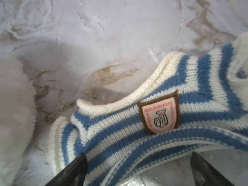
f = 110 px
**Horizontal and vertical move so the jaws point at the blue-and-white striped shirt at (x=171, y=118), in cm?**
right: 2.8cm; up: 3.1cm

**If we only count the gripper's forward direction, how far is the blue-and-white striped shirt at (x=171, y=118) from the fingertips, in cm?**
1.2cm

